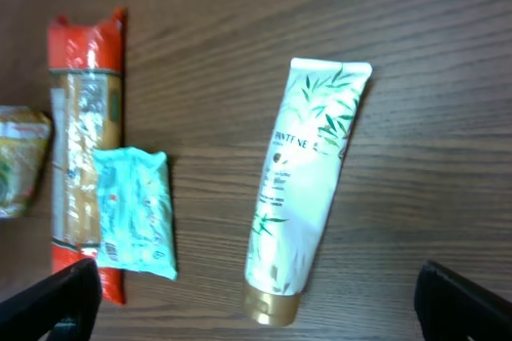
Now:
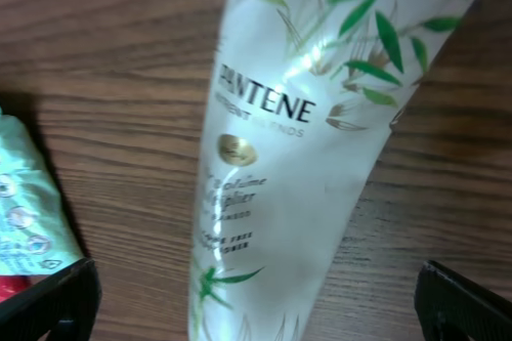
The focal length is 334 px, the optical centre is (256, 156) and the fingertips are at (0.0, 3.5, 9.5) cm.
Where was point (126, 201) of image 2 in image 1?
[210, 214]
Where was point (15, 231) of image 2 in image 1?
[147, 228]
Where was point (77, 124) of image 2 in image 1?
[194, 170]
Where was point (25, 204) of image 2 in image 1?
[156, 212]
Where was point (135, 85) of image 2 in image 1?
[230, 150]
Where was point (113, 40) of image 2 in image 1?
[224, 130]
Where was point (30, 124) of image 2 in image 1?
[169, 171]
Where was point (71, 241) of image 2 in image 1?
[171, 242]
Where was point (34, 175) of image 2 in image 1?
[165, 197]
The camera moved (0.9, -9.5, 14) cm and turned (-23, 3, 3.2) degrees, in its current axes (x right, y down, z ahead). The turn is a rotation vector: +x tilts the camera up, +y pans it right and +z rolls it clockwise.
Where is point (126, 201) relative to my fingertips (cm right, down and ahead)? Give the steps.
Match in image 1: (210, 214)
Lens distortion: small
Corrected for the turn = (210, 214) rotated by (23, -3, -3.2) degrees = (191, 81)
Shift in y = 81 − 201 = -120 px
Pixels from centre = 81 − 156 = -75 px
Depth = (focal length × move down − pixels from centre × move ahead) / shift = (334 × (-9.5) − (-75) × 14) / (-120) = (-3173 − (-1050)) / (-120) = -2123 / (-120) = 17.7 cm
Right of the camera = (x − centre x) × depth / focal length = (126 − 256) × 17.7 / 334 = -6.9 cm
Down from the camera = (y − centre y) × depth / focal length = (201 − 156) × 17.7 / 334 = 2.4 cm
Offset = (right, down, depth) − fingertips = (-6.9, 2.4, 17.7) − (0.0, 3.5, 9.5) = (-6.9, -1.1, 8.2) cm
Would the fingertips close on that exact spot? no
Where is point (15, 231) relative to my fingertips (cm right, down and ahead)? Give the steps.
Match in image 1: (147, 228)
Lens distortion: small
Corrected for the turn = (147, 228) rotated by (23, -3, -3.2) degrees = (129, 99)
Shift in y = 99 − 231 = -132 px
Pixels from centre = 99 − 156 = -57 px
Depth = (focal length × move down − pixels from centre × move ahead) / shift = (334 × (-9.5) − (-57) × 14) / (-132) = (-3173 − (-798)) / (-132) = -2375 / (-132) = 18.0 cm
Right of the camera = (x − centre x) × depth / focal length = (15 − 256) × 18.0 / 334 = -13.0 cm
Down from the camera = (y − centre y) × depth / focal length = (231 − 156) × 18.0 / 334 = 4.0 cm
Offset = (right, down, depth) − fingertips = (-13.0, 4.0, 18.0) − (0.0, 3.5, 9.5) = (-13.0, 0.5, 8.5) cm
Would the fingertips close on that exact spot? no
